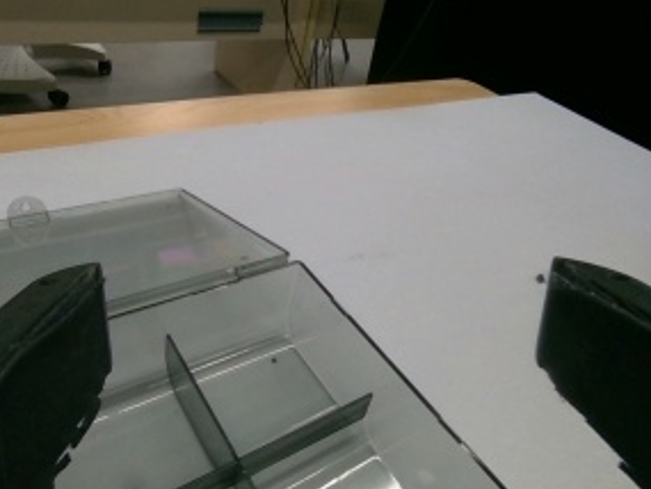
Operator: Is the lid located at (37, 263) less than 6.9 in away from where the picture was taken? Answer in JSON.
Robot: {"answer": false}
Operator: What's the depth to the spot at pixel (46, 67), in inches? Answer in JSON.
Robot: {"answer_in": 70.4}
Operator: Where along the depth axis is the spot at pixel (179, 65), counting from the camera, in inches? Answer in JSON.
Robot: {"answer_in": 83.9}
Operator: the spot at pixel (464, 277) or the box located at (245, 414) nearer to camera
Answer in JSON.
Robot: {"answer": "box located at (245, 414)"}
